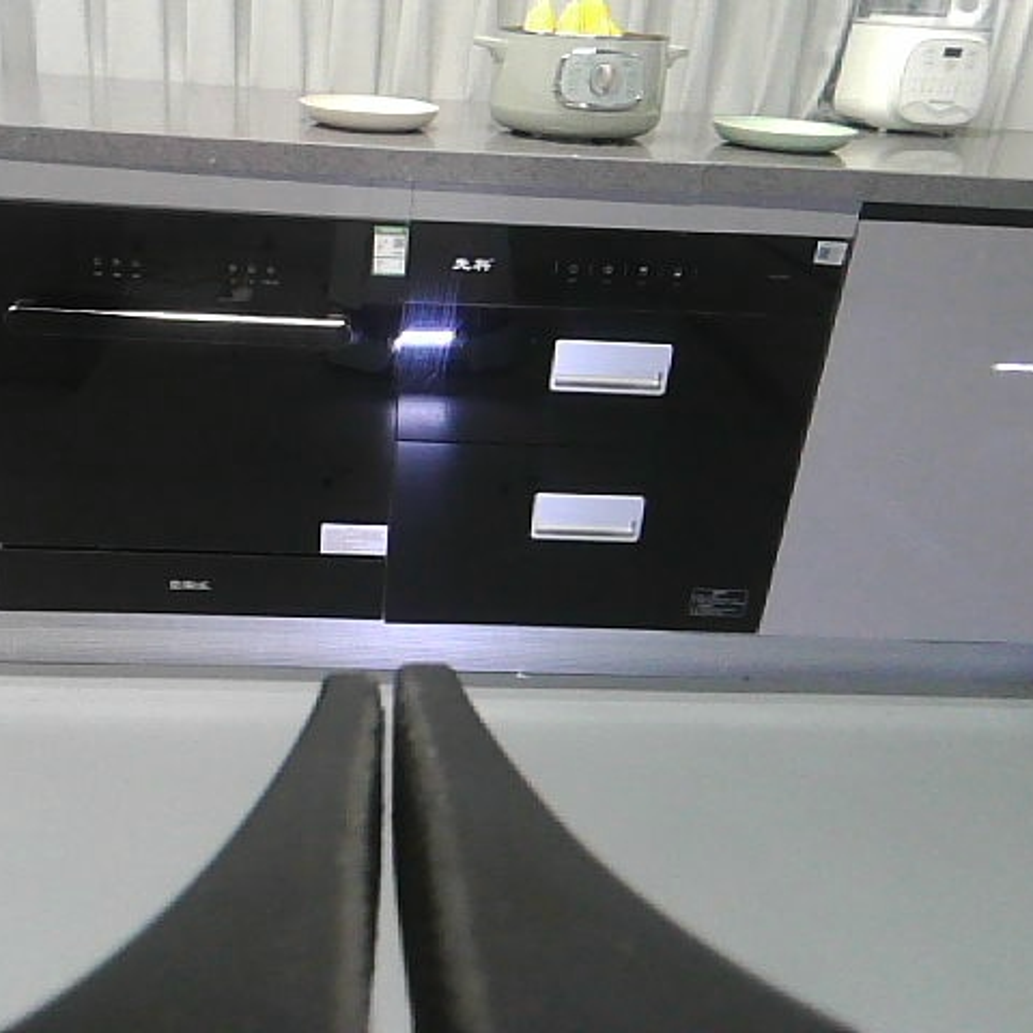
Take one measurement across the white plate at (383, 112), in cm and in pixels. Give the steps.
Physical size ~ 17.2 cm
Edge pixels: (308, 112), (435, 112)
Size in the image = 435 - 308 = 127 px
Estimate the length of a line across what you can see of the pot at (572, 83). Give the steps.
Physical size ~ 22.7 cm
Edge pixels: (494, 81), (664, 87)
Size in the image = sqrt((664 - 494)**2 + (87 - 81)**2) = 170 px
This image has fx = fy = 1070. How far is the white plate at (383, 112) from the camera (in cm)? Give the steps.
Distance from the camera = focal length * physical size / size in the image = 1070 * 17.2 / 127 = 144.9 cm
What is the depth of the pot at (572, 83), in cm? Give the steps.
Distance from the camera = focal length * physical size / size in the image = 1070 * 22.7 / 170 = 142.9 cm
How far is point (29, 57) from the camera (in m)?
1.863
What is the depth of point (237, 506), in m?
1.538
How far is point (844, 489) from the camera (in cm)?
156.4
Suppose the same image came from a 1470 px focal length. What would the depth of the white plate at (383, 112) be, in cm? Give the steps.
Distance from the camera = focal length * physical size / size in the image = 1470 * 17.2 / 127 = 199.1 cm
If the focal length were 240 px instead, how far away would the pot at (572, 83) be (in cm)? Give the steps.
Distance from the camera = focal length * physical size / size in the image = 240 * 22.7 / 170 = 32.0 cm
